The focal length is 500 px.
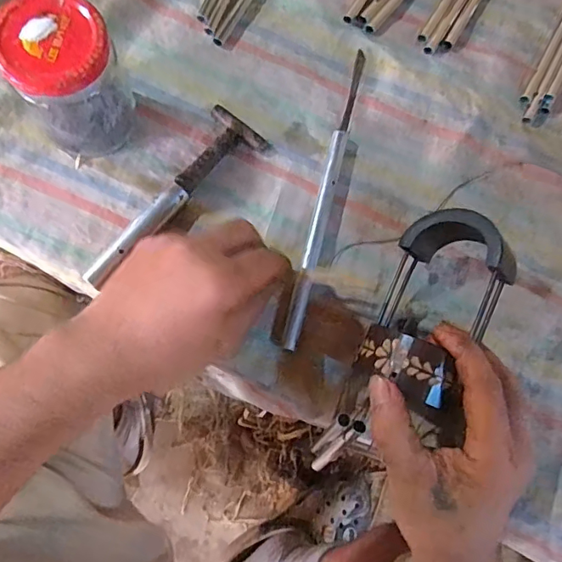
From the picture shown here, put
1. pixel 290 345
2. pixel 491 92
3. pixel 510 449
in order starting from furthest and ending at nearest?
pixel 491 92
pixel 290 345
pixel 510 449

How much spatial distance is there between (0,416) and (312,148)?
0.270 m

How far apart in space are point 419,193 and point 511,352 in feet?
0.434

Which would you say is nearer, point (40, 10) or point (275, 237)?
point (40, 10)

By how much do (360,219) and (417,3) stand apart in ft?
0.616

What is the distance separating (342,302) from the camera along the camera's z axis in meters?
0.354

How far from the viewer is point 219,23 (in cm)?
39.4

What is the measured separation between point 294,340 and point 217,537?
624mm

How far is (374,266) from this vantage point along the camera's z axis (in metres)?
0.367

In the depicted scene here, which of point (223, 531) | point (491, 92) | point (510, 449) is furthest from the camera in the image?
point (223, 531)

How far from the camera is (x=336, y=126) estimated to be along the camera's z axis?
0.385 meters

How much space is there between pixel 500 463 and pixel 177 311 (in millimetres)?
187

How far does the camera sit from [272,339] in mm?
349

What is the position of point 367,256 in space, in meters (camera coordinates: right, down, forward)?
(0.063, -0.018, 0.369)

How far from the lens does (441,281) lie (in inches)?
14.39

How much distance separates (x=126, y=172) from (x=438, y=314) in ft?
0.816

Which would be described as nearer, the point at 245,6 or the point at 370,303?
the point at 370,303

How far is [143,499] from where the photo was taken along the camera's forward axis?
2.710 feet

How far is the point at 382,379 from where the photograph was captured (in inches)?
11.32

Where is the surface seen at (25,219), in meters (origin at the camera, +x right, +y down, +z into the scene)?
(-0.181, -0.043, 0.355)

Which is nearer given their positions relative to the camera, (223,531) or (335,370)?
(335,370)

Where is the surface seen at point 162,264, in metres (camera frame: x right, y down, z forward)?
(-0.065, -0.009, 0.275)

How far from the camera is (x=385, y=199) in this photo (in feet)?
1.243
